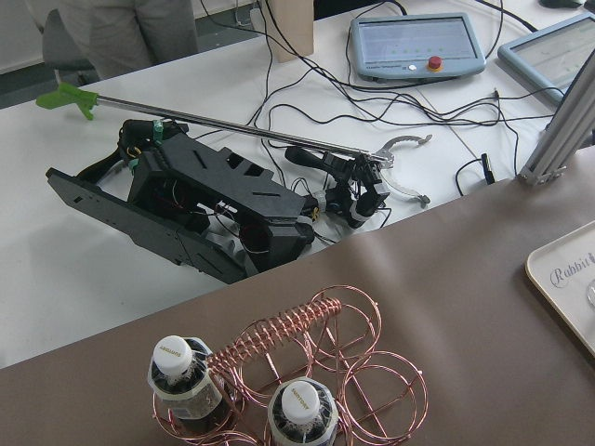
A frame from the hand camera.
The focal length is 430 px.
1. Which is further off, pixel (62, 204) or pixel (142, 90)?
pixel (142, 90)
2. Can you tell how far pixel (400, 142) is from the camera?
906 mm
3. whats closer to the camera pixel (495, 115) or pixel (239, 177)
pixel (239, 177)
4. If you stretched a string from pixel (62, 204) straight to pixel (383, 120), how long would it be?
677 mm
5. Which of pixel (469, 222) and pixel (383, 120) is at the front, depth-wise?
pixel (469, 222)
